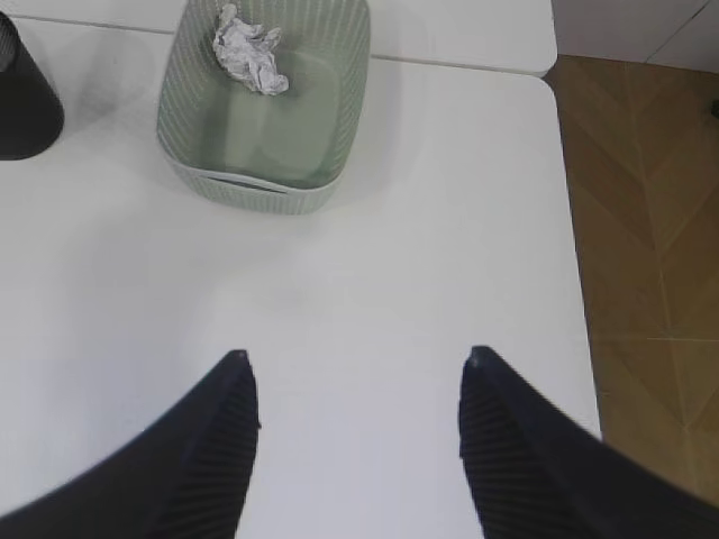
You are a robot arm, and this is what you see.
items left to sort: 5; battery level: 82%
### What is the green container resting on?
A white tabletop

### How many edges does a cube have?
Twelve edges

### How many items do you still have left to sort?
There are 5 items left to sort.

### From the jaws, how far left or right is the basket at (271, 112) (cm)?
7.4 cm to the left

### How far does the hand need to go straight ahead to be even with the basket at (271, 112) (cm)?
About 44.3 cm

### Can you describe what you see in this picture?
A green container with a crumpled whitish piece of material inside stands on a white tabletop, with a dark object at the left, a brown wooden floor at the right and two dark gripper fingers in front.

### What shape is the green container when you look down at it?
It is roughly rectangular with rounded corners.

